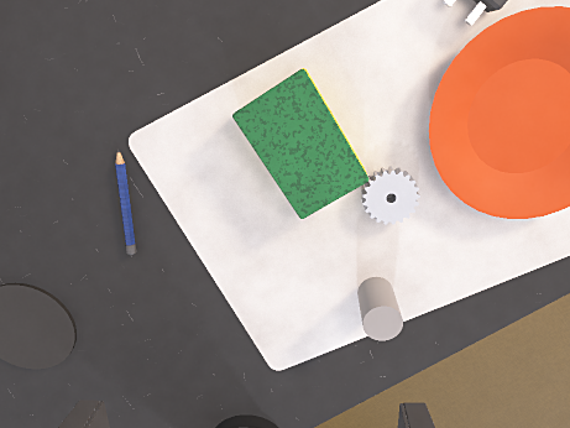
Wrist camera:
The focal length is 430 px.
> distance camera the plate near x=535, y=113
About 0.347 m.
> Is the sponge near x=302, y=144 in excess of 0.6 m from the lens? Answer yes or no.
No.
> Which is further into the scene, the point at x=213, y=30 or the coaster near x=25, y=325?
The coaster near x=25, y=325.
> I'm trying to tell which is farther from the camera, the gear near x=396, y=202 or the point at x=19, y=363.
The point at x=19, y=363.
